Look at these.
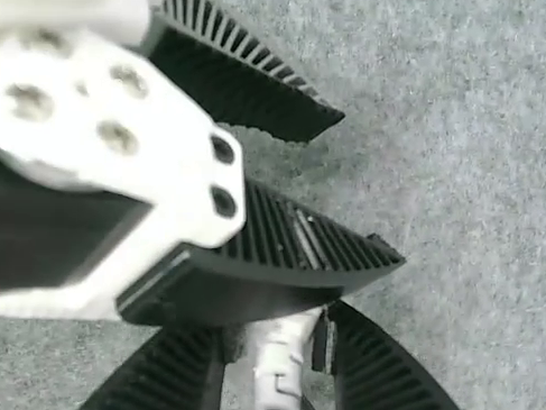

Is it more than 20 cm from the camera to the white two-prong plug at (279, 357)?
no

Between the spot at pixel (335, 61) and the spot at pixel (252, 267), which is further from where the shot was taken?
I think the spot at pixel (335, 61).

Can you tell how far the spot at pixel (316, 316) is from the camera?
12.1 cm.

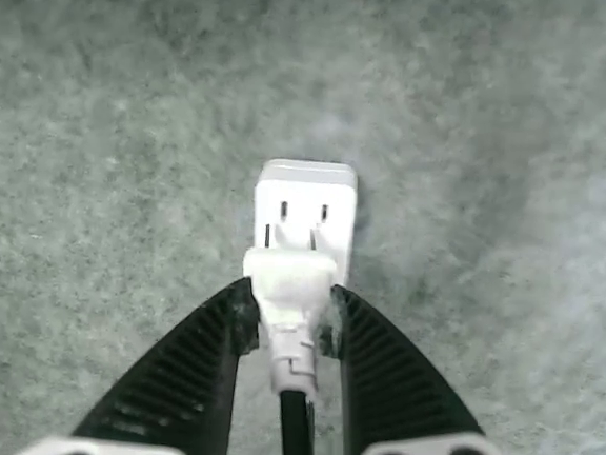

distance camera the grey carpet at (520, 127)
Somewhere near 15.7 cm.

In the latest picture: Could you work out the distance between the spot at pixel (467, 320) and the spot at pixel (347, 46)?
Roughly 11.7 cm.

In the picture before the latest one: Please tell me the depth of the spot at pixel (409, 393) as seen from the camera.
The camera is 9.3 cm from the spot at pixel (409, 393).

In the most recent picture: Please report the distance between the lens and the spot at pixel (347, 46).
The depth is 14.5 cm.

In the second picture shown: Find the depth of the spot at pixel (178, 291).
Roughly 18.6 cm from the viewpoint.

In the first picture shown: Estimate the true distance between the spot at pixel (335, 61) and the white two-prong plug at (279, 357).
Around 16.5 cm, point to point.

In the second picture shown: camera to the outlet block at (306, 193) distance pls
Somewhere near 13.8 cm.

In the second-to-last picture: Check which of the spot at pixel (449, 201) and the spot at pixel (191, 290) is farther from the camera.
The spot at pixel (449, 201) lies farther out.

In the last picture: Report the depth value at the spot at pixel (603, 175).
The spot at pixel (603, 175) sits about 16.4 cm away.

